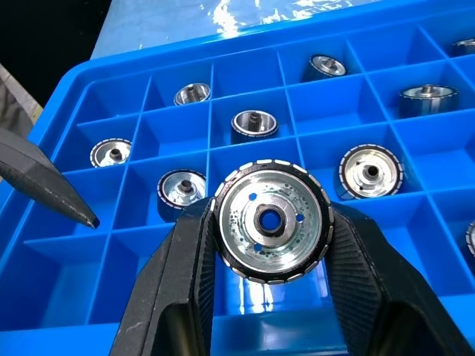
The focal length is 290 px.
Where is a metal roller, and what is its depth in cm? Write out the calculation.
Position in the image: (272, 209)
Opposite edges: (265, 159), (282, 283)
Size in pixels = √((282 − 265)² + (283 − 159)²) = 125 px
True size ≈ 4.0 cm
Depth = focal length × true size ÷ size in pixels = 290 × 4.0 ÷ 125 = 9.3 cm
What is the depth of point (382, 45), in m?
0.213
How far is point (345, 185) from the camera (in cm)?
16.3
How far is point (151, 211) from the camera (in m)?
0.196
